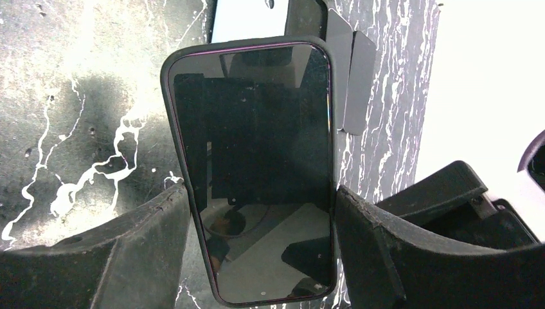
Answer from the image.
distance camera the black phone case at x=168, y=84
11.7 centimetres
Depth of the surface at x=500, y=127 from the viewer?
65.0 centimetres
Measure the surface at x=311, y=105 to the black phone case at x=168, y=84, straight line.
6.2 centimetres
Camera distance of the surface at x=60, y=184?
16.6 centimetres
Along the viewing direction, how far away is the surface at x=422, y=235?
8.0 centimetres
